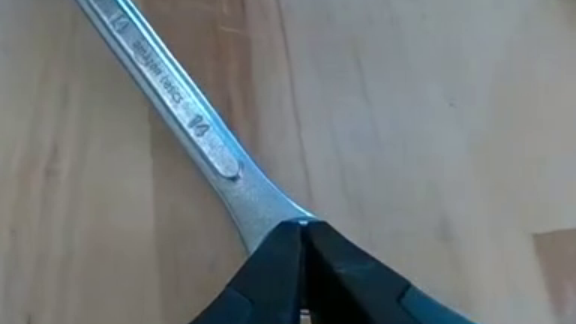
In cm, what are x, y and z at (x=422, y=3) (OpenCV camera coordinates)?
(3.9, -4.6, 14.4)

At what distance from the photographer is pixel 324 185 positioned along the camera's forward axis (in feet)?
0.40

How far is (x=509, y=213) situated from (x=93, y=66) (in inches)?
4.54

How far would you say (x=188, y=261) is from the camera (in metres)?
0.12

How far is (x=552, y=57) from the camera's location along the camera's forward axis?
13.7 centimetres

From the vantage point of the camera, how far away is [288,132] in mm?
127

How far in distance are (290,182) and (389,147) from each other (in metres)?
0.03

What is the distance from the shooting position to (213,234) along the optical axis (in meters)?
0.12

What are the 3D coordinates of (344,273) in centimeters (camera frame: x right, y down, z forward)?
(0.9, 1.8, 8.0)

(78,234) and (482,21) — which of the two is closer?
(78,234)

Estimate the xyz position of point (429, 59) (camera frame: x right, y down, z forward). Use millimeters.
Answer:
(39, -28, 137)

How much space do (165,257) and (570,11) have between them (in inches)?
5.13

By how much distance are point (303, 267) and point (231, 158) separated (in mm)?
35

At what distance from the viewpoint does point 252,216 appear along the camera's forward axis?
0.12m

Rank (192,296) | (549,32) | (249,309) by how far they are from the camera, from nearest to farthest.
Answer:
(249,309)
(192,296)
(549,32)

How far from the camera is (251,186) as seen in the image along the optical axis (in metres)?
0.12

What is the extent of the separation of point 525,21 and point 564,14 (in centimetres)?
1.1

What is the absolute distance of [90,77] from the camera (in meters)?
0.13

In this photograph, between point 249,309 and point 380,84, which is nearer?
point 249,309

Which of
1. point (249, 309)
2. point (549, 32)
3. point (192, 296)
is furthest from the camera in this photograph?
point (549, 32)

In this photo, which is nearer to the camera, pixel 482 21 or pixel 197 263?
pixel 197 263

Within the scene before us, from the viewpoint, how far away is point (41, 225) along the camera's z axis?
0.386ft
